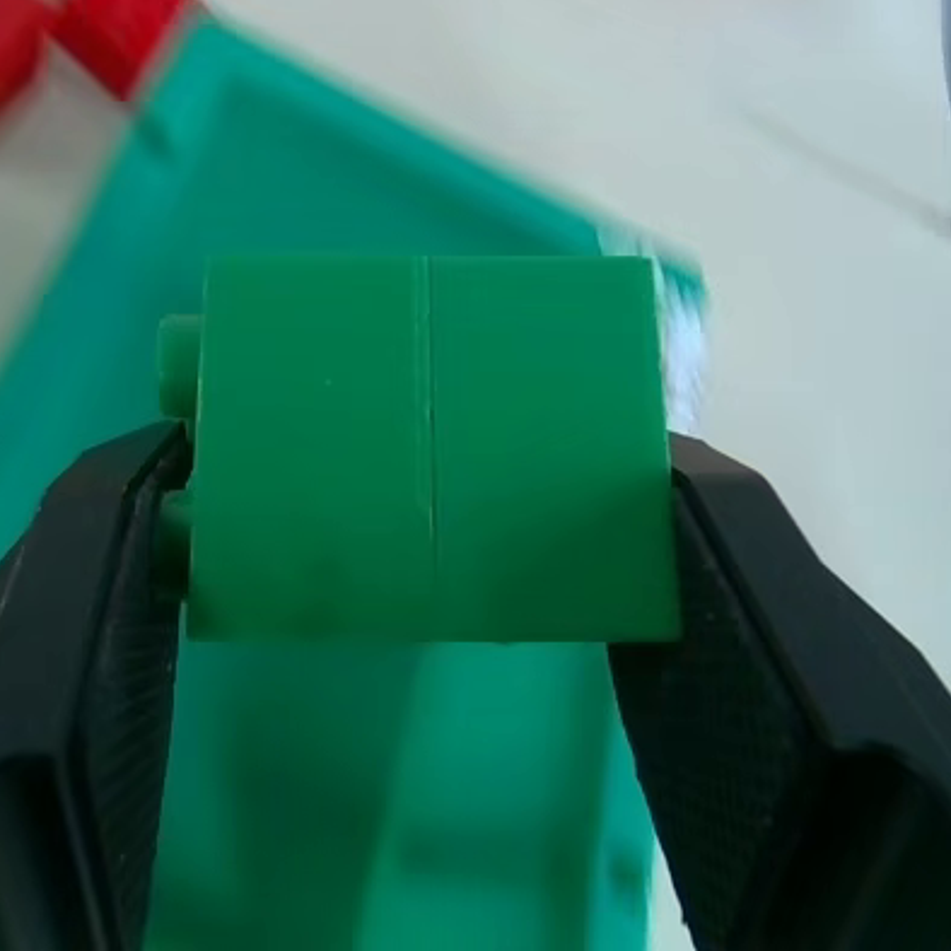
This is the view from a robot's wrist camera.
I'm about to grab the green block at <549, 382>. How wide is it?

2.0 centimeters

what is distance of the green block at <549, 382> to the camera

8.3 centimeters

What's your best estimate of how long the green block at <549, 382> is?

3.3 centimeters

